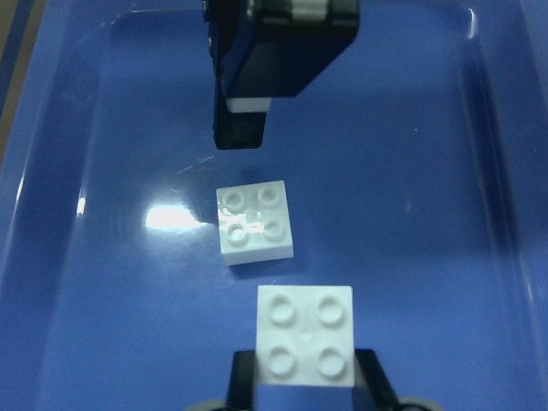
How do point column 274, row 69 and point column 442, row 136 compare, which is closer to the camera?
[1] point column 274, row 69
[2] point column 442, row 136
[1] point column 274, row 69
How far off is point column 506, row 185 from whoever took this picture?
[1] 22 cm
[2] 37 cm
[1] 22 cm
How far away does point column 250, row 80 sit from the point where this was shot?
[1] 13 cm
[2] 7 cm
[1] 13 cm
What distance separates point column 391, row 167 from the camera?
[1] 36 cm
[2] 23 cm
[3] 56 cm
[4] 15 cm
[2] 23 cm
How far do you reckon point column 459, row 285 is from point column 373, row 193?
[1] 6 cm
[2] 3 cm
[3] 19 cm
[4] 11 cm
[1] 6 cm
Let me know the depth of point column 459, row 285.
[1] 12 cm
[2] 34 cm
[3] 8 cm
[4] 21 cm
[4] 21 cm
